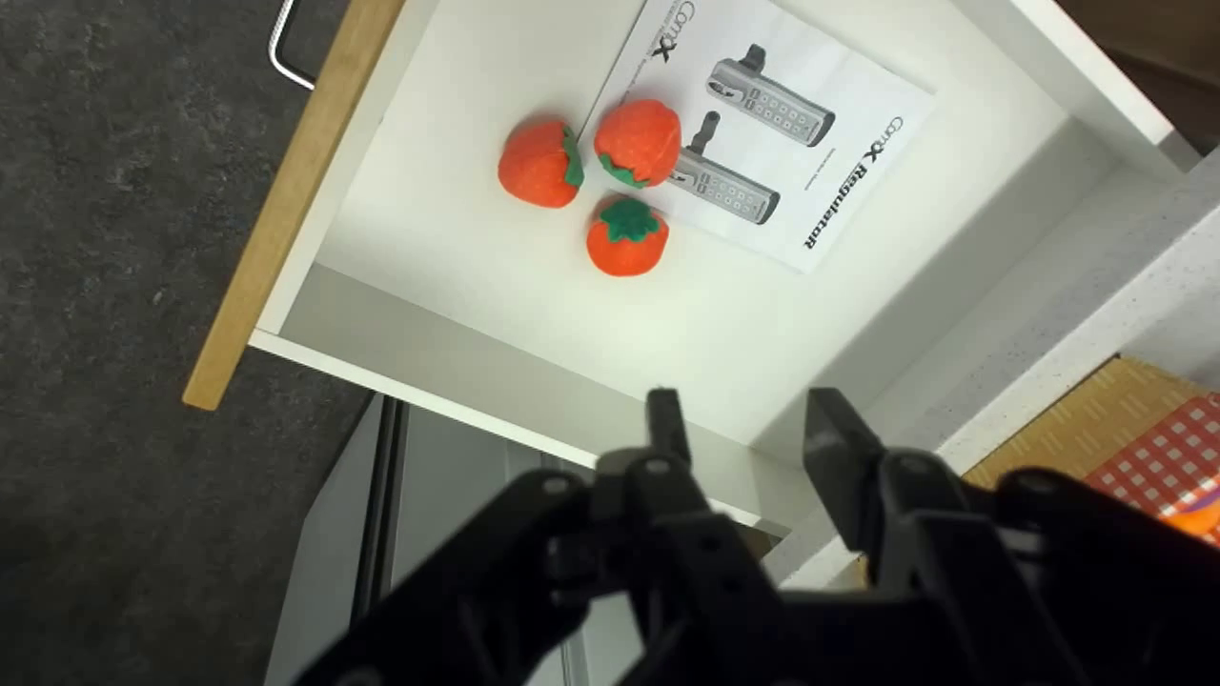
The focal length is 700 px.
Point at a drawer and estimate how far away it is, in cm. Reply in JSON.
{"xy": [416, 284], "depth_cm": 50.7}
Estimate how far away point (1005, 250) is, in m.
0.55
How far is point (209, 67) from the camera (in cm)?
105.4
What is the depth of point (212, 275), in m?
1.24
